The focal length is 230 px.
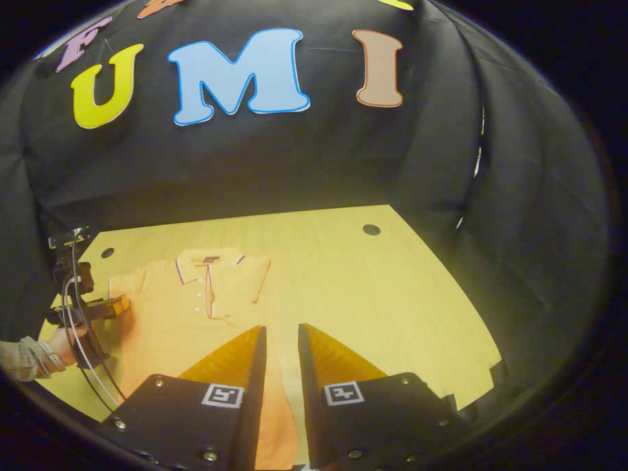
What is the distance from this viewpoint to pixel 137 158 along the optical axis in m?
0.445

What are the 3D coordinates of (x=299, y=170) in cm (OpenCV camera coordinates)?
(-3.9, -21.8, 62.4)

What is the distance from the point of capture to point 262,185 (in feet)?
2.072

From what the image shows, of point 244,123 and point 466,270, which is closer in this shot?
point 244,123

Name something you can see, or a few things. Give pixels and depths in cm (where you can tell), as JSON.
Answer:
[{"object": "orange polo shirt", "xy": [170, 313], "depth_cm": 35.4}, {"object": "cable", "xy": [78, 341]}]

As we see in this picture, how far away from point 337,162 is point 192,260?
521 millimetres

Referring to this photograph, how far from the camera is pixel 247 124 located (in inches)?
19.16

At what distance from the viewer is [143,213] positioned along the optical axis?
22.83 inches

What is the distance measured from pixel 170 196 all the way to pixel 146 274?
0.289m

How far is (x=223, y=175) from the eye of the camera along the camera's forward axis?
0.572 m

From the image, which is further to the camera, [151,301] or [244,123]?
[244,123]

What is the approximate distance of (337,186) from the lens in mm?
695

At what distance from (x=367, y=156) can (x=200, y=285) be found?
24.43 inches

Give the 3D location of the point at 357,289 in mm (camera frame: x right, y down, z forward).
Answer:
(97, 131, 456)

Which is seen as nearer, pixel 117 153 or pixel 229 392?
pixel 229 392

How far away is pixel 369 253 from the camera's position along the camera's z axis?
22.20 inches

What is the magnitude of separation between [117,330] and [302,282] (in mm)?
438

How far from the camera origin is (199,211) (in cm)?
63.7
